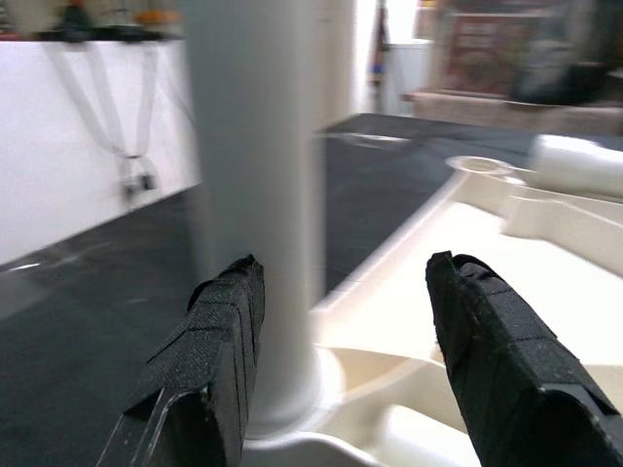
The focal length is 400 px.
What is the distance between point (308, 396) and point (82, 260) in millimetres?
231

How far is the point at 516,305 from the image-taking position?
73 mm

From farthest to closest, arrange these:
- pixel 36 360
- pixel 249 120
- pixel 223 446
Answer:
pixel 36 360, pixel 249 120, pixel 223 446

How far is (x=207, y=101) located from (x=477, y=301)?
78mm

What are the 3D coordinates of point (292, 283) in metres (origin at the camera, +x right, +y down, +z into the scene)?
(-0.005, 0.016, 0.117)

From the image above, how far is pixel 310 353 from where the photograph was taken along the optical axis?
13.0cm

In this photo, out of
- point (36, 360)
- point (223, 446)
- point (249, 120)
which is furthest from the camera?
point (36, 360)

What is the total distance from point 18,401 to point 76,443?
43 millimetres

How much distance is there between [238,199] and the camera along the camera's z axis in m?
0.10

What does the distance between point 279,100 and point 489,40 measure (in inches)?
42.70

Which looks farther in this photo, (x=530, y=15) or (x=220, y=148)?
(x=530, y=15)

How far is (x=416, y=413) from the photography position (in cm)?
13.5

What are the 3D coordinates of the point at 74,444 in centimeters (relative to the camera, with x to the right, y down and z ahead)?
(-9.6, 8.8, 15.9)

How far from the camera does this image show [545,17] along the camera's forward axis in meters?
0.91

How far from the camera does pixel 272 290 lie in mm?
114

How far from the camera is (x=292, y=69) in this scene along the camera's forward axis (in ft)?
0.33

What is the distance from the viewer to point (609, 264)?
26.2cm

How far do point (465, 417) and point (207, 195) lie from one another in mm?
82

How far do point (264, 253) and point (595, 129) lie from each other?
0.92 metres

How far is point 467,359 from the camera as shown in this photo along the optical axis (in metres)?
0.08

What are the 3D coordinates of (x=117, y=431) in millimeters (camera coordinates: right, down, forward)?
(-28, 29, 57)

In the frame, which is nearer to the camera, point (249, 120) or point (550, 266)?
point (249, 120)

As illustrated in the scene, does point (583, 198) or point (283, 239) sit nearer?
point (283, 239)
